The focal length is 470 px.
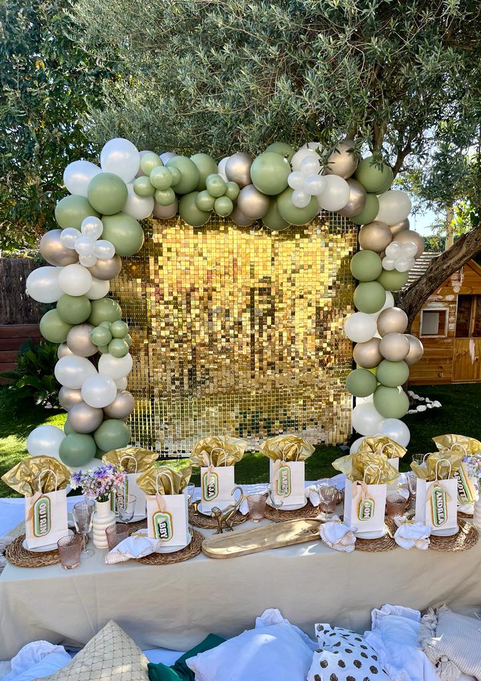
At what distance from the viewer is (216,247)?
4301 millimetres

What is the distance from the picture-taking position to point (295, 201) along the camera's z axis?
3.05 metres

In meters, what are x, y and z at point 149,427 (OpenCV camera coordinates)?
(-0.85, 0.81, 4.38)

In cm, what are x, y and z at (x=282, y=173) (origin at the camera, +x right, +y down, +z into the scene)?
(27, -107, 301)

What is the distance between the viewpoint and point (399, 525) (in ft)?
6.63

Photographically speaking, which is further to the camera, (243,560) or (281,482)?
(281,482)

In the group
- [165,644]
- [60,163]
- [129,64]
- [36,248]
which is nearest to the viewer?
[165,644]

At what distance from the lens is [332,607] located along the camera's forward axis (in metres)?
1.95

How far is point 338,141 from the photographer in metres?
3.04

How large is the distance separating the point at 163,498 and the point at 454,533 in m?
1.25

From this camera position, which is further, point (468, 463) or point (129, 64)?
point (129, 64)

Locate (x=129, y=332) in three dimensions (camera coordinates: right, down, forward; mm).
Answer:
(-1015, -70, 4297)

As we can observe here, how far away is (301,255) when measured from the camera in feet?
14.5

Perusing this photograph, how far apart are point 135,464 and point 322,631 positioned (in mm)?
1030

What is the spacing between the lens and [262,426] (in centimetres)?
459

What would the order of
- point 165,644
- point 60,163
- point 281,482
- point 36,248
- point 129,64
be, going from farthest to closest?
point 36,248 → point 60,163 → point 129,64 → point 281,482 → point 165,644

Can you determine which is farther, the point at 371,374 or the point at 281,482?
the point at 371,374

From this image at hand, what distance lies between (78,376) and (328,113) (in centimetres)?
237

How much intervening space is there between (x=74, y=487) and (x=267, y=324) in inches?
114

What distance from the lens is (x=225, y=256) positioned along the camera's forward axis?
170 inches

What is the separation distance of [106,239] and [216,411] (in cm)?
209

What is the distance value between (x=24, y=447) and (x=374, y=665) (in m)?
4.11

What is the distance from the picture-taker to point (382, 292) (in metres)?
3.48
